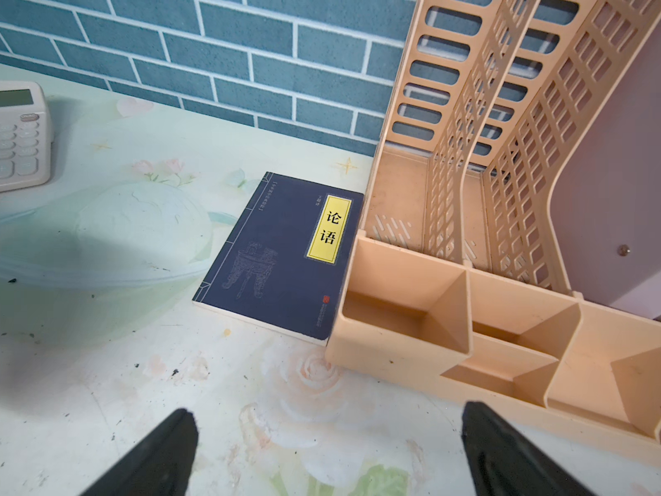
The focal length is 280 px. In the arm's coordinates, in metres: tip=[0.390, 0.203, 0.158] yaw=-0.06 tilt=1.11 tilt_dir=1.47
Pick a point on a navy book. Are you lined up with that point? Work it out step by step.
Navy book: at (278, 269)
Spot straight below the gripper: (306, 453)
Offset right in the picture ≈ -0.035 m
Offset up in the picture ≈ 0.147 m
Picture right, in the arm's axes = (cos(yaw), sin(yaw)) = (cos(-0.06), sin(-0.06)) = (0.998, -0.060)
Picture up, in the arm's axes = (-sin(yaw), cos(yaw)) = (0.060, 0.998)
Move = offset right · picture right + offset up · picture up = -0.035 · (0.998, -0.060) + 0.147 · (0.060, 0.998) = (-0.026, 0.149) m
Target = tip + move = (0.390, 0.203) + (-0.026, 0.149) = (0.364, 0.352) m
Length of the move = √((-0.026)² + 0.149²) = 0.151 m
Lined up (within 0.02 m)? 0.151 ≥ 0.02, so no
